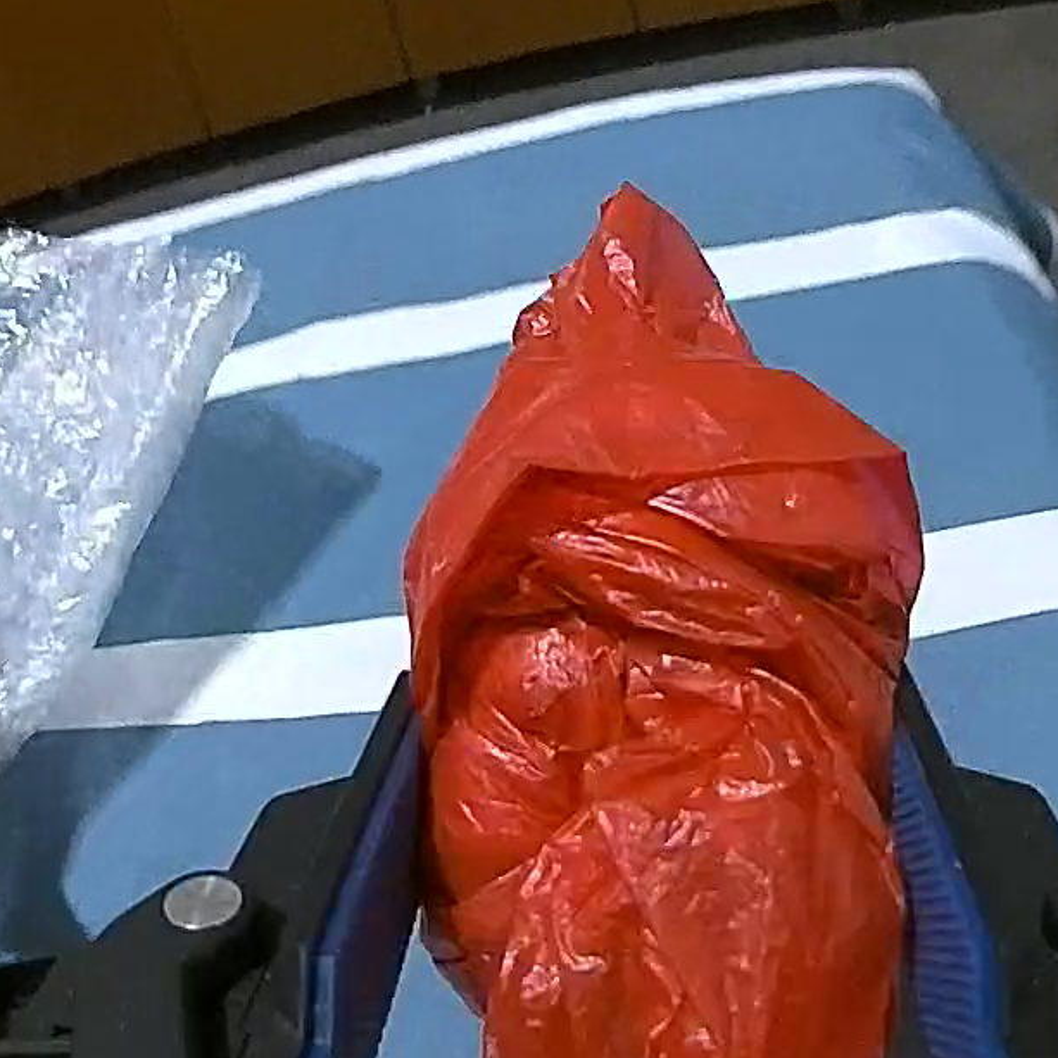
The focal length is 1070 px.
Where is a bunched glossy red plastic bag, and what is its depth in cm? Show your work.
Position in the image: (658, 687)
Edges: (424, 727), (891, 745)
Size in the image = √((891 - 424)² + (745 - 727)²) = 467 px
Physical size ≈ 4.8 cm
Depth = focal length × physical size / size in the image = 1070 × 4.8 / 467 = 11.0 cm
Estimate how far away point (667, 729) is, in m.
0.098
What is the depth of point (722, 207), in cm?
36.1
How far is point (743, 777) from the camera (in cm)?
9.1
